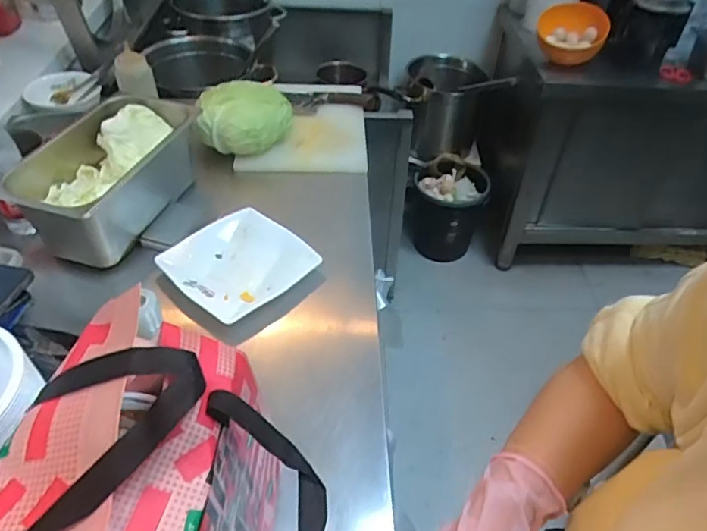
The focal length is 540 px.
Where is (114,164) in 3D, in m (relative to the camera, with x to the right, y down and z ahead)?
(-0.406, -0.172, 0.953)

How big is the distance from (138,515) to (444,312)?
161.4 centimetres

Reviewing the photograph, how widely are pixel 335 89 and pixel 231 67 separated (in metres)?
0.532

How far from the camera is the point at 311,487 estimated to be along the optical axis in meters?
0.447

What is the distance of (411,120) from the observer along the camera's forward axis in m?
1.469

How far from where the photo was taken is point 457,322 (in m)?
1.915

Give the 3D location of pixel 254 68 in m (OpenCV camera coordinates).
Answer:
(-0.303, -0.607, 1.688)

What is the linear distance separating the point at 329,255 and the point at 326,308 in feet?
2.250

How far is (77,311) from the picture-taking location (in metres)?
1.033

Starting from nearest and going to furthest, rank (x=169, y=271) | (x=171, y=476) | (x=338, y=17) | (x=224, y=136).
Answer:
1. (x=171, y=476)
2. (x=169, y=271)
3. (x=224, y=136)
4. (x=338, y=17)

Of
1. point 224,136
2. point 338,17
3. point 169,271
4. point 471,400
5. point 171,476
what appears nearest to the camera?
point 171,476

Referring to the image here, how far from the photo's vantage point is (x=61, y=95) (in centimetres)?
128.8

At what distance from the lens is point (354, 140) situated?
3.801 ft

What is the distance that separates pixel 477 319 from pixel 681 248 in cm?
94.2

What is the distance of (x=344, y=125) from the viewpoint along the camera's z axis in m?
1.237

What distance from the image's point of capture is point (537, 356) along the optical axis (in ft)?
6.419

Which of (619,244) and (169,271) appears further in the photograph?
(619,244)

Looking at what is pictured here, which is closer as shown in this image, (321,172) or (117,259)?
(117,259)

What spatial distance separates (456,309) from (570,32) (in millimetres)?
1018

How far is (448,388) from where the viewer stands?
1.781 meters

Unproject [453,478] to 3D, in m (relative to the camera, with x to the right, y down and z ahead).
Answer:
(0.292, 0.618, 1.545)

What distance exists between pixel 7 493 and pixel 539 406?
1.278 ft

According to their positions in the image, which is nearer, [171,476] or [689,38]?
[171,476]
